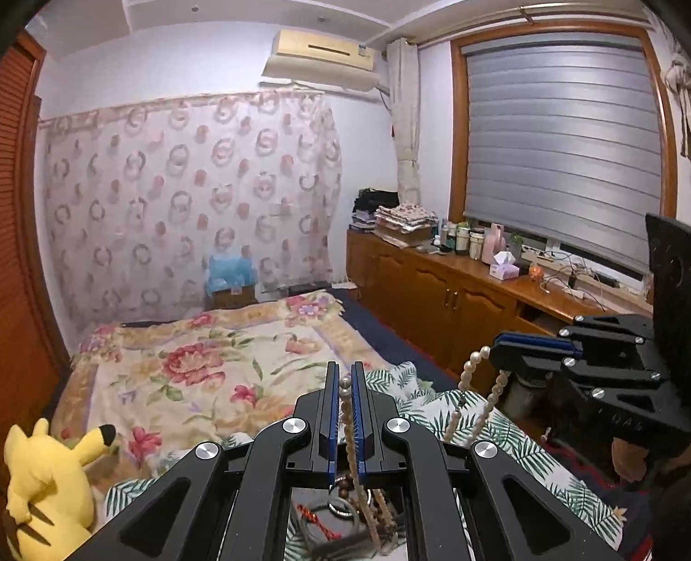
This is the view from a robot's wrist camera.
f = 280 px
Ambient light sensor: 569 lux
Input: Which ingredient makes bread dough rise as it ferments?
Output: Yeast
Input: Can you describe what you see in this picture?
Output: A bedroom with a flower-patterned bed, a yellow plush toy, a long wooden cabinet under a window with a grey blind, and black robot grippers with strings of beads in the foreground.
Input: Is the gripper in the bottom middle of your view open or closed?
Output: Nearly closed, around a string of beads
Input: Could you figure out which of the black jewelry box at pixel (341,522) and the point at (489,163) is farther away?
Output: point at (489,163)
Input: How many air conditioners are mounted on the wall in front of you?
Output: There is one air conditioner on the wall.
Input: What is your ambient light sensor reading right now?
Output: My ambient light sensor reads 569 lux.
